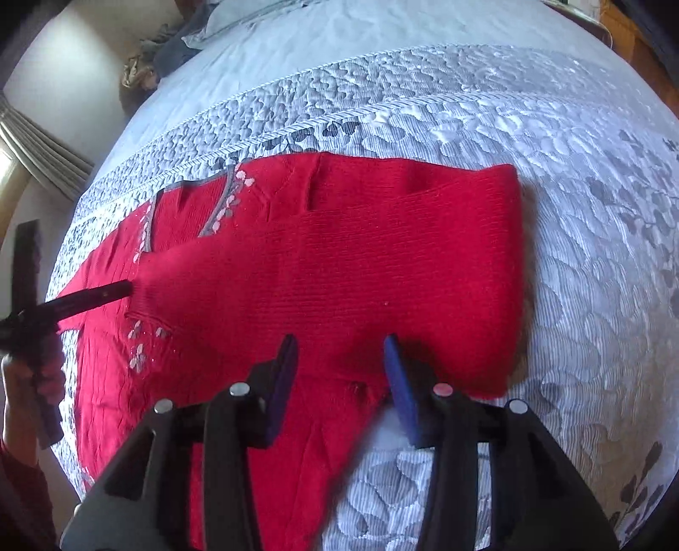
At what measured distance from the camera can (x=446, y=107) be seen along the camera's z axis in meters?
0.19

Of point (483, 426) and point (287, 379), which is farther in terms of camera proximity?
point (287, 379)

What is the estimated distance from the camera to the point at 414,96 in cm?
20.9

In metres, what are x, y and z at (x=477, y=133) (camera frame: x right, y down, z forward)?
(0.112, -0.118, 0.167)

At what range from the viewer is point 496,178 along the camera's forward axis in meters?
0.12

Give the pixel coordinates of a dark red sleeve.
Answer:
(21, 501)

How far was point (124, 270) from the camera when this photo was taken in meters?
0.26

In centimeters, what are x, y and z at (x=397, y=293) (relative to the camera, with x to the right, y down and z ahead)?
(3.0, 0.8, 13.6)

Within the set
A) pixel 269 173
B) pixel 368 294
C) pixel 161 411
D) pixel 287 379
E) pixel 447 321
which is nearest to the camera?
pixel 161 411

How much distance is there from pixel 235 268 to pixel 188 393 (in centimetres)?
10.9

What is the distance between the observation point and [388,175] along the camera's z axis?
0.17 m

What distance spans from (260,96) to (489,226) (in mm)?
376

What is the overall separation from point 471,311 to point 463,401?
5.7cm

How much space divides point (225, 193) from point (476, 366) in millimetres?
265

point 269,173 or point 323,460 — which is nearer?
point 323,460

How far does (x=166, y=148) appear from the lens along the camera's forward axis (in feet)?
1.19

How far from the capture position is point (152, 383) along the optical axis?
0.591 feet

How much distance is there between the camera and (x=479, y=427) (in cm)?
6.4
